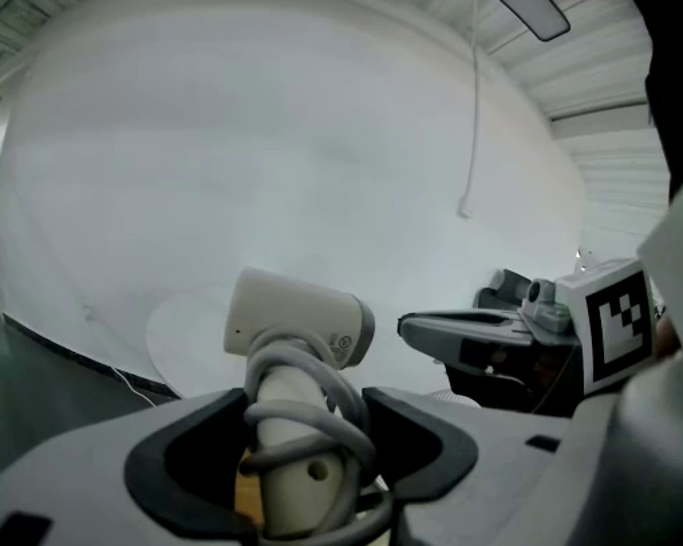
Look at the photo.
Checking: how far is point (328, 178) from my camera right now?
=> 30.2 inches
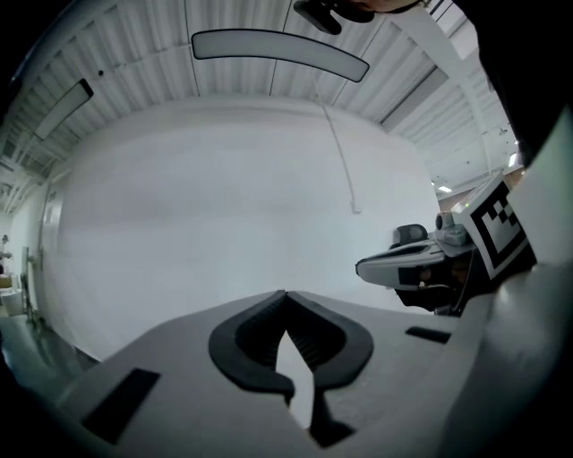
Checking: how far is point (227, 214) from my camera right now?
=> 30.3 inches
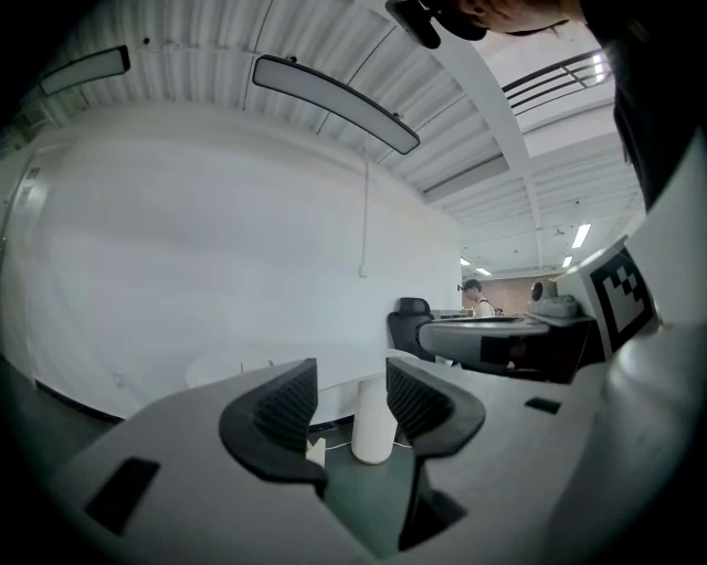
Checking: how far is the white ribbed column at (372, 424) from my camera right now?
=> 31.9 inches
